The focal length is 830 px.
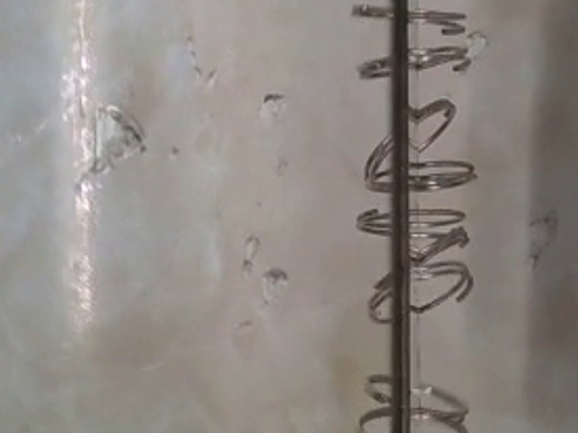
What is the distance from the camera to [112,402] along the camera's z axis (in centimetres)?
23.8

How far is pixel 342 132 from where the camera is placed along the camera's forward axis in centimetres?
21.5

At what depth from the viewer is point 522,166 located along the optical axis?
209 mm

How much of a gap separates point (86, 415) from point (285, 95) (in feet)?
0.345

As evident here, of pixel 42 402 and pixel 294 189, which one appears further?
pixel 42 402

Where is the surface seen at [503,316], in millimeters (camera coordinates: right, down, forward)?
(58, 27, 217)

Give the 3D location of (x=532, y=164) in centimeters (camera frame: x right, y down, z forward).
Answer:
(6.4, -1.4, 20.9)

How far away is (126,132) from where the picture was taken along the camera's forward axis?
8.82 inches

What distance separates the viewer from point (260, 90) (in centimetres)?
21.7

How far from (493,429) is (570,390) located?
0.024 meters

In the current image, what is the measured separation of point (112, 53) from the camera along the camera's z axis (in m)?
0.221

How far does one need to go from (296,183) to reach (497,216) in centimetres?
5.4

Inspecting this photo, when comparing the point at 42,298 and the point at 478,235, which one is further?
the point at 42,298

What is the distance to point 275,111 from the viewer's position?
217mm

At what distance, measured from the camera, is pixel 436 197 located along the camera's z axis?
21.4 cm

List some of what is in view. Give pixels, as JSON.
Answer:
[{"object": "keyring", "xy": [373, 67]}]

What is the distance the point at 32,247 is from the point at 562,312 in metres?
0.144
